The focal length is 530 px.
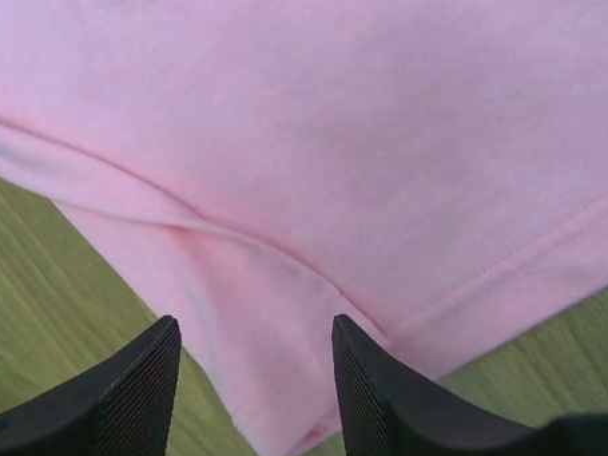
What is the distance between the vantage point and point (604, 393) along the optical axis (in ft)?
0.554

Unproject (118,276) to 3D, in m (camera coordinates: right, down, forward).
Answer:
(-0.080, 0.021, 0.221)

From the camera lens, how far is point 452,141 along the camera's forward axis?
0.555 feet

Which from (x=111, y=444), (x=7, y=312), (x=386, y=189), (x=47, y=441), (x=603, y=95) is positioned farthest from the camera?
(x=7, y=312)

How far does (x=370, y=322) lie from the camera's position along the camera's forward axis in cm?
18.6

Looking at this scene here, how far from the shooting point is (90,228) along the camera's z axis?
21.8cm

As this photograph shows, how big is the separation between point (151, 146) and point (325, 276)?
0.083 m

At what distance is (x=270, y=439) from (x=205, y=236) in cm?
8.0

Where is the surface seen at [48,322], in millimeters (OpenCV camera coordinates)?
(-120, 45, 239)

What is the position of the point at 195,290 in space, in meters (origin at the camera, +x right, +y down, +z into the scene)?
(-0.042, 0.025, 0.203)

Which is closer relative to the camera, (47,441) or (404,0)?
(47,441)

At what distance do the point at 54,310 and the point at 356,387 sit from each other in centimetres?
18.3

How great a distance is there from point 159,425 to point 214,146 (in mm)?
108

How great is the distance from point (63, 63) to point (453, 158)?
154mm

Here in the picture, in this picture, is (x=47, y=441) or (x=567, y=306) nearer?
(x=47, y=441)

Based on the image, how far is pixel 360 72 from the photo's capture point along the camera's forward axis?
0.571 feet

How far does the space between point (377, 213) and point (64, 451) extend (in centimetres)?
13.2

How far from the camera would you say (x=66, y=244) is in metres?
0.227

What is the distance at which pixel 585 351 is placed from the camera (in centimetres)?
16.8

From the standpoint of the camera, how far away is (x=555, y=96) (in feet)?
0.520

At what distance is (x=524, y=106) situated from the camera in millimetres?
161

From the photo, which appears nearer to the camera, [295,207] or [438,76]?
[438,76]

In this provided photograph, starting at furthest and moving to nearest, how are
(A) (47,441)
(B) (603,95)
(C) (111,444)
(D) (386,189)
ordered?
1. (D) (386,189)
2. (B) (603,95)
3. (C) (111,444)
4. (A) (47,441)
